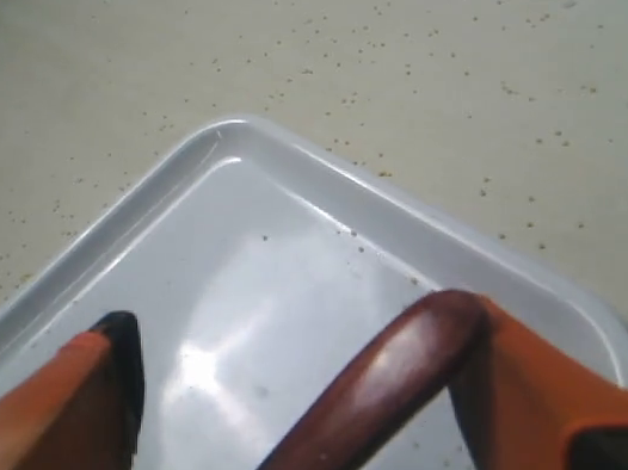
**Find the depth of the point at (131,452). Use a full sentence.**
From where the picture was taken, the point at (131,452) is about 11.6 cm away.

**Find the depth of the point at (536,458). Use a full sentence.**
From where the picture was taken, the point at (536,458) is about 8.8 cm away.

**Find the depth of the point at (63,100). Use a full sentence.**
From where the picture was taken, the point at (63,100) is about 33.7 cm away.

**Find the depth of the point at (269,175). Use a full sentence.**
From where the picture was taken, the point at (269,175) is about 22.6 cm away.

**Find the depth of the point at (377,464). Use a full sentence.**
From where the picture was taken, the point at (377,464) is about 15.1 cm away.

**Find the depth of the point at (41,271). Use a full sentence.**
From where the picture was taken, the point at (41,271) is about 23.3 cm away.

